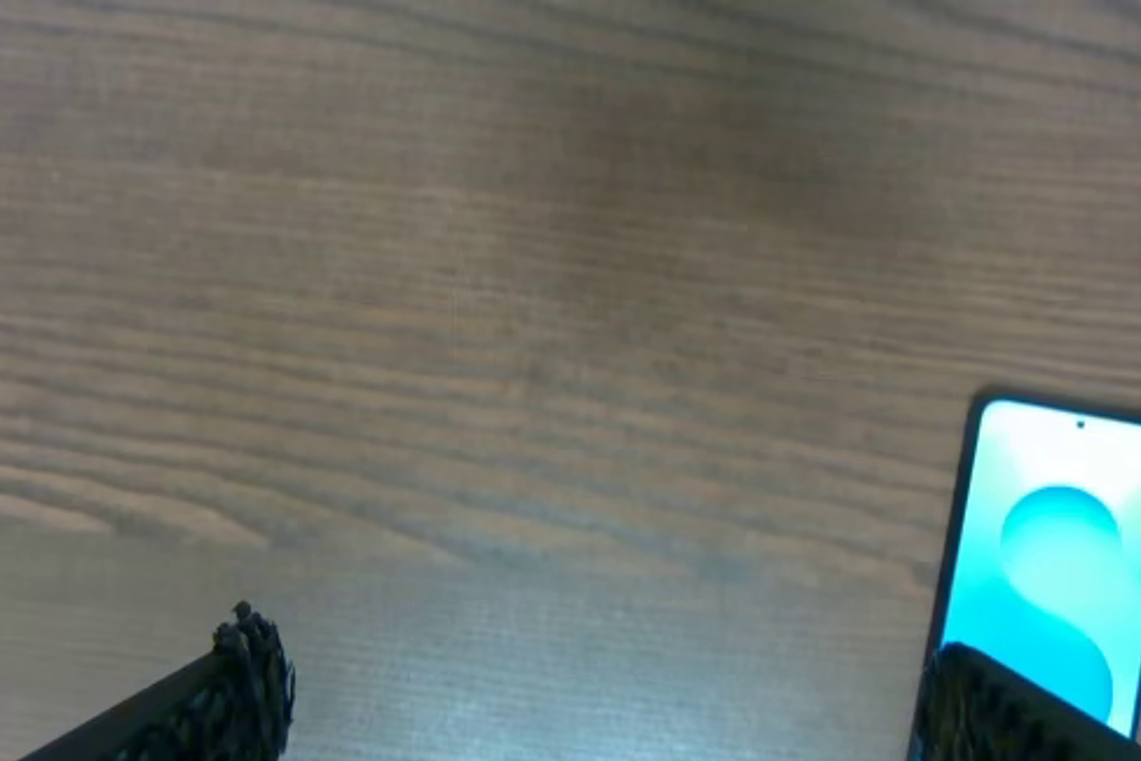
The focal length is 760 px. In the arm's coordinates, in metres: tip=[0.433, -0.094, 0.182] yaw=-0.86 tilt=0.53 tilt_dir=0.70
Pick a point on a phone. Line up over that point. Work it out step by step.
Phone: at (1069, 471)
Where the gripper would land: (594, 549)
Gap right in the picture ~ 0.172 m
Gap up in the picture ~ 0.031 m
Picture right, in the arm's axes = (cos(yaw), sin(yaw)) = (cos(-0.86), sin(-0.86)) = (0.652, -0.758)
Picture up, in the arm's axes = (-sin(yaw), cos(yaw)) = (0.758, 0.652)
Move = gap right * picture right + gap up * picture up = 0.172 * (0.652, -0.758) + 0.031 * (0.758, 0.652) = (0.136, -0.110) m
Target = tip + move = (0.433, -0.094) + (0.136, -0.110) = (0.569, -0.204) m
Distance to move = sqrt(0.136**2 + (-0.110)**2) = 0.175 m
Already lined up (within 0.02 m)? 0.175 >= 0.02, so no
